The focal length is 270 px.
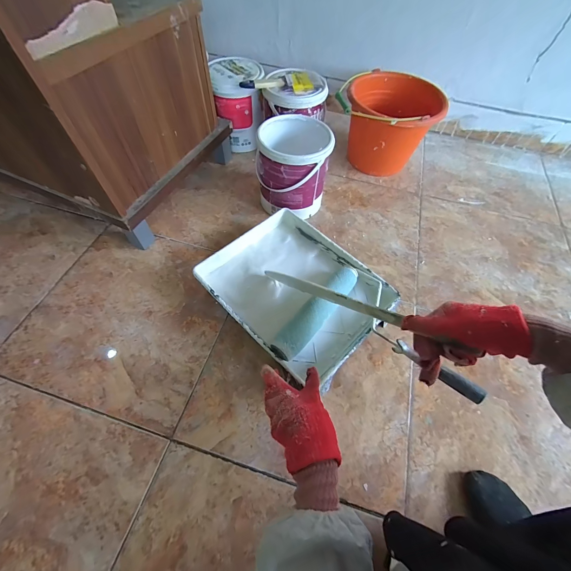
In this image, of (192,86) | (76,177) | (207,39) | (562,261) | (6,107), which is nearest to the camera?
(6,107)

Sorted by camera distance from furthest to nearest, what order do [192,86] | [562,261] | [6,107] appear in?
[562,261] → [192,86] → [6,107]

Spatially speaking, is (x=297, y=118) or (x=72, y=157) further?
(x=297, y=118)

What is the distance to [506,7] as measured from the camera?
0.720 metres

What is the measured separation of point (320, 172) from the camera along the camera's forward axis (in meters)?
0.656

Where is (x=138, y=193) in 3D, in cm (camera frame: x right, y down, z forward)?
(-33.1, -20.7, 60.8)

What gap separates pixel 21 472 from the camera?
17.19 inches

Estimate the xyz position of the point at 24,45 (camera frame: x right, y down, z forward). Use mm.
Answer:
(-330, -304, 343)

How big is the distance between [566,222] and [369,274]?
0.714 metres

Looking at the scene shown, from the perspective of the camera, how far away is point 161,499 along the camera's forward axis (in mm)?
427

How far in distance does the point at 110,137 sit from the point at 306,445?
2.001ft

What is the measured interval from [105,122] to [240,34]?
2.507 ft

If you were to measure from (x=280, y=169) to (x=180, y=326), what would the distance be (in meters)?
0.415

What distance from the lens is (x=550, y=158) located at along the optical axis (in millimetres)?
960

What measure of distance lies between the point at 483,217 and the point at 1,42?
40.86 inches

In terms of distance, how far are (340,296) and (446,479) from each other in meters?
0.356

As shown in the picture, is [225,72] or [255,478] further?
[225,72]

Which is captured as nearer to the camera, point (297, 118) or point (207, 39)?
point (297, 118)

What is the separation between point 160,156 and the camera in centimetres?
62.7

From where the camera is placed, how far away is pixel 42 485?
1.406ft

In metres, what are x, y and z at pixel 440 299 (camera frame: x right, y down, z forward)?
(0.371, 0.032, 0.647)

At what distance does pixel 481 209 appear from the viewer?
81.5 cm

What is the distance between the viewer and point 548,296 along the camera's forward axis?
2.180ft
